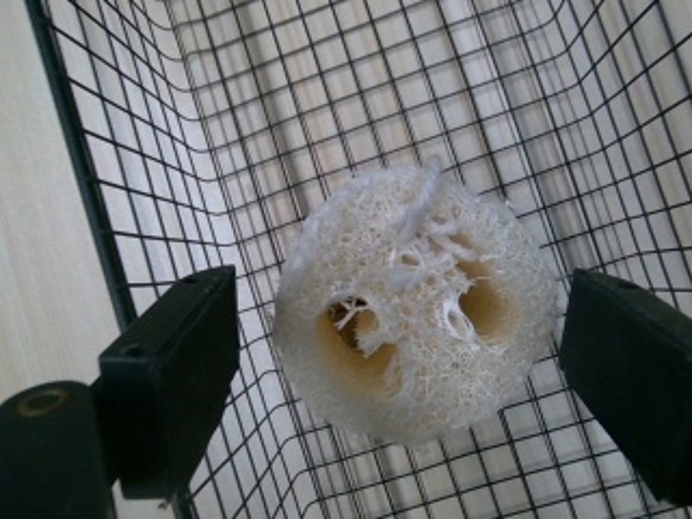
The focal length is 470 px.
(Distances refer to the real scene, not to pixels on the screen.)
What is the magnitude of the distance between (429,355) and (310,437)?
0.10 m

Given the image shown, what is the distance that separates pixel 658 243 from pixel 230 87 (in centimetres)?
17.4

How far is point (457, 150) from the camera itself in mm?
179

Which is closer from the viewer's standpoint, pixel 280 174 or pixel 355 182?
pixel 355 182

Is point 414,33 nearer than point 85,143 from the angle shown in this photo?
No

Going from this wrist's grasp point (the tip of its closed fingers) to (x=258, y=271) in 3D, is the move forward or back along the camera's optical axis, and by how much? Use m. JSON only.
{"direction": "forward", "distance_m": 0.076}

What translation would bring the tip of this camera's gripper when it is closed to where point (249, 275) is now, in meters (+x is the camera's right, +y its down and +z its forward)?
(-0.049, 0.000, 0.076)

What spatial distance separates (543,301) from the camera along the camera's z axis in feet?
0.30

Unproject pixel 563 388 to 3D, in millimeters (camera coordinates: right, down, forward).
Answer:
(81, 48, 173)

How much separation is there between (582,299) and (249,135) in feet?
0.47

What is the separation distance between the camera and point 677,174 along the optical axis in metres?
0.17

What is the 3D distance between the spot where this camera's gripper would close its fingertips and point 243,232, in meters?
0.09

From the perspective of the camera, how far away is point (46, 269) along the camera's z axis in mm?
199

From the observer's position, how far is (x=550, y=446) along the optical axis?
0.17m

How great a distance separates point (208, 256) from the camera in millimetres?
188

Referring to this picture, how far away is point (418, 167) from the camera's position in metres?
0.09

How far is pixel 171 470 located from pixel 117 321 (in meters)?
0.05

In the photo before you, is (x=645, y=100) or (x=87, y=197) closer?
(x=87, y=197)

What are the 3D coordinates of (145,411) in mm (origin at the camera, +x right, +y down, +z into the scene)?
(-27, 21, 65)

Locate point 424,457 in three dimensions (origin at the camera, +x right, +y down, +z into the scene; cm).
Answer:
(3.0, 7.6, 17.9)

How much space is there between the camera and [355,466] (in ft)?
0.60

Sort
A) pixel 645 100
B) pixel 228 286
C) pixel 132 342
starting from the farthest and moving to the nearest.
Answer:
pixel 645 100, pixel 228 286, pixel 132 342

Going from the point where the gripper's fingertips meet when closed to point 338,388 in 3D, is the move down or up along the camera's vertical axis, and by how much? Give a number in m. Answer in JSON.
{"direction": "down", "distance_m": 0.021}

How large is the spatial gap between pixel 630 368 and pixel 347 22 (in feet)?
0.54

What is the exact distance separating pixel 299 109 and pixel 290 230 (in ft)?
0.16

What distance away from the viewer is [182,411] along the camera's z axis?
2.78 inches

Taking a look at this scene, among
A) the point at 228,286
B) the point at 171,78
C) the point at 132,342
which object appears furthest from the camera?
the point at 171,78
